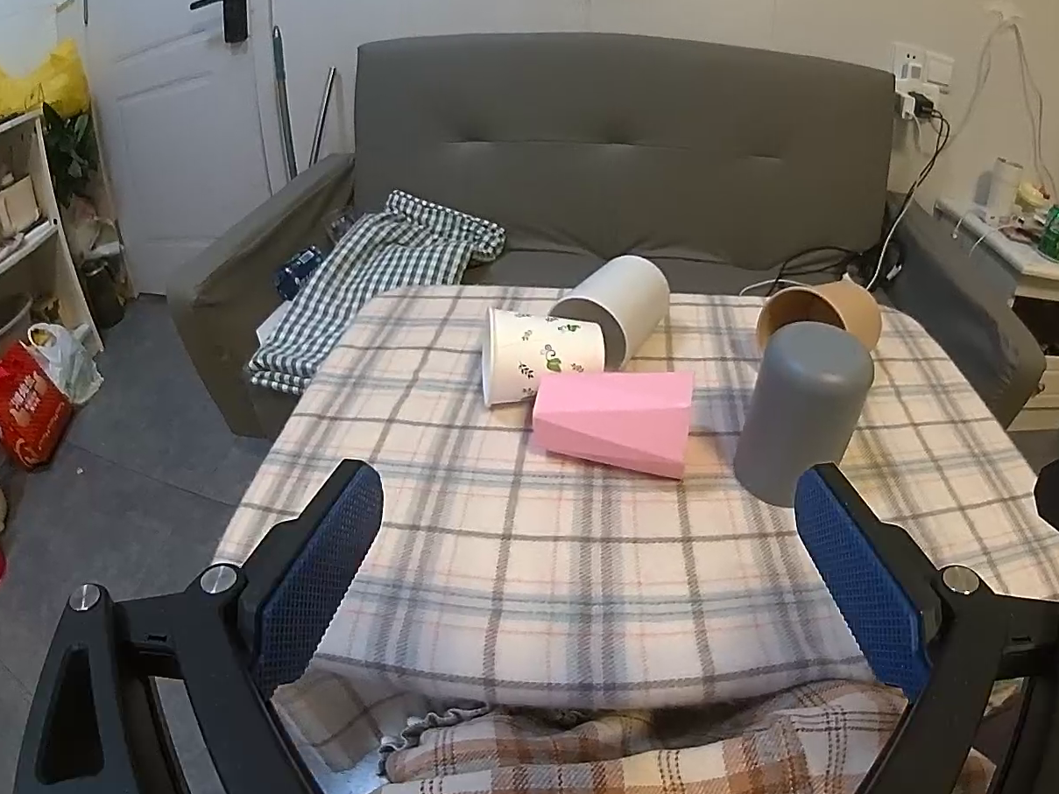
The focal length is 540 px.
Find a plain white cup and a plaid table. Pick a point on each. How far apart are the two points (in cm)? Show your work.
Plain white cup: at (618, 298), depth ≈ 40.7 cm
Plaid table: at (607, 558), depth ≈ 27.9 cm
Difference in the image plane ≈ 15.0 cm
Depth difference = 40.7 − 27.9 = 12.8 cm
Total distance = √(difference in the image plane² + depth difference²) = √(15.0² + 12.8²) = 19.7 cm
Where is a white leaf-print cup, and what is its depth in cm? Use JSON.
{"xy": [540, 352], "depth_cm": 36.4}
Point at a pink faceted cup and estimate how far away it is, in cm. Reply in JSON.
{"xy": [614, 421], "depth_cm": 31.4}
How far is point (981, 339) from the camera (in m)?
0.689
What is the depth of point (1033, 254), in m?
0.834
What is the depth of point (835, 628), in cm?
23.2
